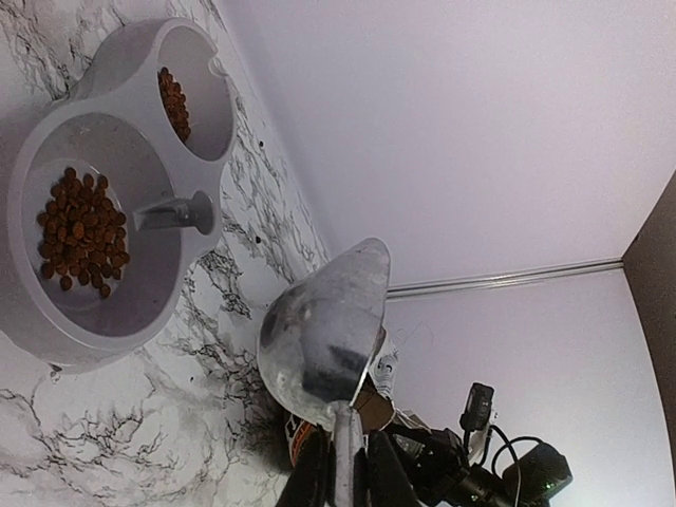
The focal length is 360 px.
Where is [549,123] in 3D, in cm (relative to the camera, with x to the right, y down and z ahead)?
(40.7, -27.3, 59.2)

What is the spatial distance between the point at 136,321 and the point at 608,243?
1234 mm

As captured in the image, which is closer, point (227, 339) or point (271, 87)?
point (227, 339)

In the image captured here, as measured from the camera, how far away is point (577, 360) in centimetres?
86.1

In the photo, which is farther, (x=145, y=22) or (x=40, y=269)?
(x=145, y=22)

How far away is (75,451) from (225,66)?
17.82 inches

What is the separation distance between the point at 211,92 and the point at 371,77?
314mm

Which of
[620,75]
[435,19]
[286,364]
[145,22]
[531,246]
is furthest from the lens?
[531,246]

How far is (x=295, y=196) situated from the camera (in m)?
0.667

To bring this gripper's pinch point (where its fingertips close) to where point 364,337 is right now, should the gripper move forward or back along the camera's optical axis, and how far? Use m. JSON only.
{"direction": "forward", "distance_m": 0.019}

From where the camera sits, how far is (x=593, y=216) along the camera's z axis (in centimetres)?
82.2

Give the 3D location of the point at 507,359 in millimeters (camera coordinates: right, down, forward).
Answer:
(465, 283, 921)

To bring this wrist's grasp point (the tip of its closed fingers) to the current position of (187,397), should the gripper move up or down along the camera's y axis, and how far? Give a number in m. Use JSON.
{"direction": "down", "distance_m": 0.066}

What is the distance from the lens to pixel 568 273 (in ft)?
3.314

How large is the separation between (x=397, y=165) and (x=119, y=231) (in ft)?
1.891

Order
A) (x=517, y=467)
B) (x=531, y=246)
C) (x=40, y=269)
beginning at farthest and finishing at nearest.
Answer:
(x=531, y=246) → (x=517, y=467) → (x=40, y=269)

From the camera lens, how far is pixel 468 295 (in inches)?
41.91

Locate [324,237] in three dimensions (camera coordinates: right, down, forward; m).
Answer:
(-0.049, -0.058, 0.871)

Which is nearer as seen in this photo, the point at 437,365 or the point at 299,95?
the point at 299,95

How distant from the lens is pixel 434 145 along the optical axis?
652 millimetres

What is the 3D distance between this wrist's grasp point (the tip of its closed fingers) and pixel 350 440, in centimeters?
1.2

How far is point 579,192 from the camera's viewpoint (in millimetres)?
750

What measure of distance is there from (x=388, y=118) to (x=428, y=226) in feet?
1.100

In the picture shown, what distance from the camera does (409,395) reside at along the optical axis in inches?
36.63

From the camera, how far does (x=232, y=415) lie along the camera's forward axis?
0.342 meters

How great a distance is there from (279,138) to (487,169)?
0.433 meters

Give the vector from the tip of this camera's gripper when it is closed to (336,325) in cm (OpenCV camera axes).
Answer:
(-0.4, -3.2, 2.0)
